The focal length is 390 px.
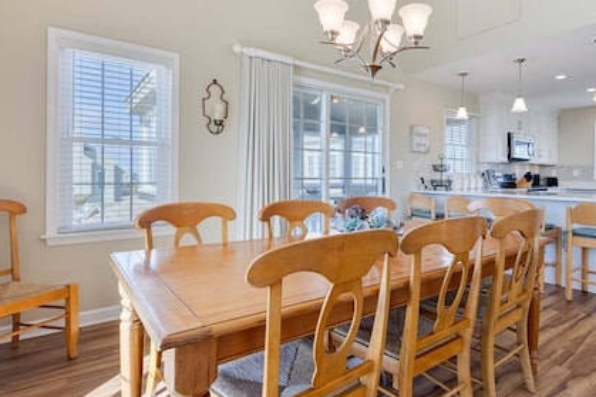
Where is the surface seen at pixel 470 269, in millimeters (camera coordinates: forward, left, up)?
(1699, -800, -327)

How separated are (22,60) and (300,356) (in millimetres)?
2691

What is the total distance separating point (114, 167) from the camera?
3175 mm

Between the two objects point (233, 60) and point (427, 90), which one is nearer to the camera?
point (233, 60)

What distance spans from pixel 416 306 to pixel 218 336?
2.15ft

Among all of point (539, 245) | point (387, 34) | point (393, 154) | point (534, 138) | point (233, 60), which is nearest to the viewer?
point (539, 245)

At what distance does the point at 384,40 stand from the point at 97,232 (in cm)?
246

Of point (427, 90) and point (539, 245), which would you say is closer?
point (539, 245)

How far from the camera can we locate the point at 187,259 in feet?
6.05

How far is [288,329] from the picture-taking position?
122cm

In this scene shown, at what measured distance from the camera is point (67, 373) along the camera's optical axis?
245cm

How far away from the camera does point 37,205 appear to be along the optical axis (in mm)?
2941

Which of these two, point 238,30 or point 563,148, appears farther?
point 563,148

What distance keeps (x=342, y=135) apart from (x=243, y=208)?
1.46m

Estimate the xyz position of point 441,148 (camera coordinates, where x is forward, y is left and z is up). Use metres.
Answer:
(5.16, -2.04, 0.70)

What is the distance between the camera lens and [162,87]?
3.31m

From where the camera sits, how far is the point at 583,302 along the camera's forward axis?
3.16 m

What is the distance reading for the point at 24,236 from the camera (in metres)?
2.94

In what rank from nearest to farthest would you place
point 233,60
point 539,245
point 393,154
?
point 539,245 < point 233,60 < point 393,154

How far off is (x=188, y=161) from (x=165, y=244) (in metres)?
0.70

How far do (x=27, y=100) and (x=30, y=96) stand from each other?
0.03 meters

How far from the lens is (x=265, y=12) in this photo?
368cm

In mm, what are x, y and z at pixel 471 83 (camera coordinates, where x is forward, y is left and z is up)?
(4848, -2353, 1558)
